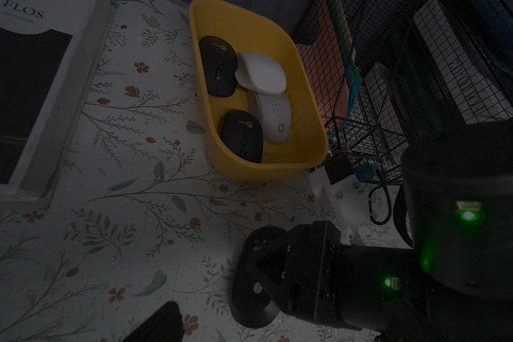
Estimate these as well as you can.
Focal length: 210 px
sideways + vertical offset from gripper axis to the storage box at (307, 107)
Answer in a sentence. Relative to where the gripper currently aims, the storage box at (307, 107) lies 3.8 cm to the right and 4.6 cm up.
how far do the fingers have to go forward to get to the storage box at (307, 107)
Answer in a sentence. The forward offset of the storage box at (307, 107) from the gripper's fingertips along the gripper's axis is 27.0 cm.
